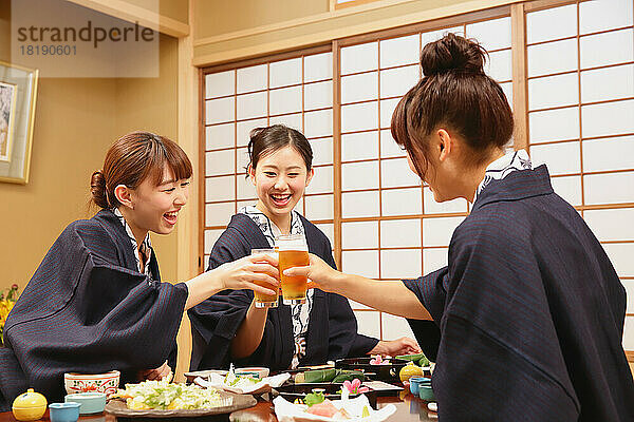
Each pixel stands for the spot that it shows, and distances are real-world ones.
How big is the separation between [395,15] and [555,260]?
12.5 ft

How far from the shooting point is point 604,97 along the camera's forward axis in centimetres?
399

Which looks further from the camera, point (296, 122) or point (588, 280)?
point (296, 122)

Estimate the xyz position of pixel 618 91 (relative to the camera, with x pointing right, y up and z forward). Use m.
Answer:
(1.80, 0.71, 3.95)

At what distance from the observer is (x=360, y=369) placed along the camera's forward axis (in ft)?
6.57

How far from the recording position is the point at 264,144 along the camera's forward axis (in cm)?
265

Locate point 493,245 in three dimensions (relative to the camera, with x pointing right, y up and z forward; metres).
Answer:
(0.29, -0.06, 1.10)

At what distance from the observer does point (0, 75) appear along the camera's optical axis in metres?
4.99

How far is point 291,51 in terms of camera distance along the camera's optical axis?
515 cm

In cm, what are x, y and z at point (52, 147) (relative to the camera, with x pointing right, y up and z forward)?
(-220, 53, 551)

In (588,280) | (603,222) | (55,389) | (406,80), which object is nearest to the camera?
(588,280)

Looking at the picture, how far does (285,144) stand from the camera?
8.61 ft

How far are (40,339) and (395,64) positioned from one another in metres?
3.51

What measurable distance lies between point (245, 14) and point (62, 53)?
1.61 m

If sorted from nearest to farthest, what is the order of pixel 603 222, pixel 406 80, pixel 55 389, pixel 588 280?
1. pixel 588 280
2. pixel 55 389
3. pixel 603 222
4. pixel 406 80

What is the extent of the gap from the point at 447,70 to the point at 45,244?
4748 millimetres

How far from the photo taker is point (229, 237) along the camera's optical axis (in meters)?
2.52

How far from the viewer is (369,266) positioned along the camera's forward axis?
15.5 ft

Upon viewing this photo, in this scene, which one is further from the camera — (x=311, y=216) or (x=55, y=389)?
(x=311, y=216)

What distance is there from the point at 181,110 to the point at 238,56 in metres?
0.69

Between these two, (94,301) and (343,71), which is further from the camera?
(343,71)

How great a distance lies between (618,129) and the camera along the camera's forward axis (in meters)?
3.94

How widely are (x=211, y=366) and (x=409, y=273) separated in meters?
2.54
